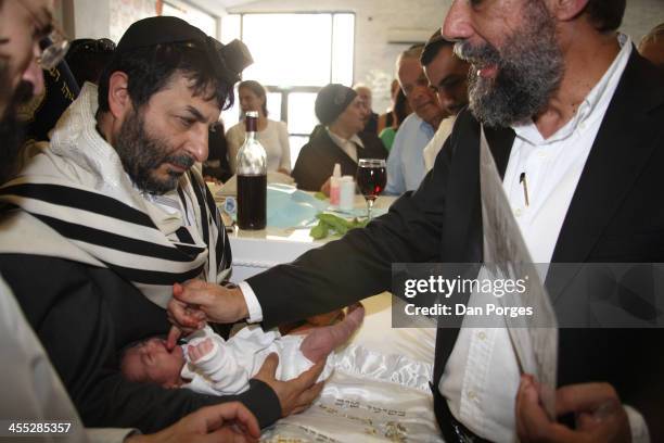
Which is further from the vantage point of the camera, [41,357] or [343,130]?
[343,130]

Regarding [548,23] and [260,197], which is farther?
[260,197]

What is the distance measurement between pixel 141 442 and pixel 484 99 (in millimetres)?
1316

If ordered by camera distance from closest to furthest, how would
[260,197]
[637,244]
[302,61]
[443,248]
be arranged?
[637,244] → [443,248] → [260,197] → [302,61]

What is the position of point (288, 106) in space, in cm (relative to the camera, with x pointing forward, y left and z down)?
(1184, 107, -279)

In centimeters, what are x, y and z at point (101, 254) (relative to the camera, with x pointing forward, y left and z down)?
(133, 63, 9)

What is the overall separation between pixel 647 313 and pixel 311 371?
954 millimetres

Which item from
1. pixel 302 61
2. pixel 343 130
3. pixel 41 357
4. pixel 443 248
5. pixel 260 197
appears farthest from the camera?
pixel 302 61

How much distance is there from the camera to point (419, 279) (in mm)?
1702

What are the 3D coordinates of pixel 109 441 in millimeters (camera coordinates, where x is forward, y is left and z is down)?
(1124, 516, 509)

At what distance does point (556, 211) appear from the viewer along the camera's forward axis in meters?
1.29

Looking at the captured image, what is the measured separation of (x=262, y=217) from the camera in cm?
227

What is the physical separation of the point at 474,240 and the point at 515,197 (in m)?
0.17

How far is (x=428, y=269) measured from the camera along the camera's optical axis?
167 centimetres

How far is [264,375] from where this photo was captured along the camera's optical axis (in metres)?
1.51

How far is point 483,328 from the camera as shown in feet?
4.43

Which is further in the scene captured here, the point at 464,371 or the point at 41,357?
the point at 464,371

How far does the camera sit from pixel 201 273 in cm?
172

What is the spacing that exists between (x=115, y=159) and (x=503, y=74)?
1.17m

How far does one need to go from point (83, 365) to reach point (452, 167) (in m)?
1.18

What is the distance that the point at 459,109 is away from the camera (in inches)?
113

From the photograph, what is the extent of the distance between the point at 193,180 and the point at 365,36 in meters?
10.1

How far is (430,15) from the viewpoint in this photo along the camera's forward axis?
10727 mm
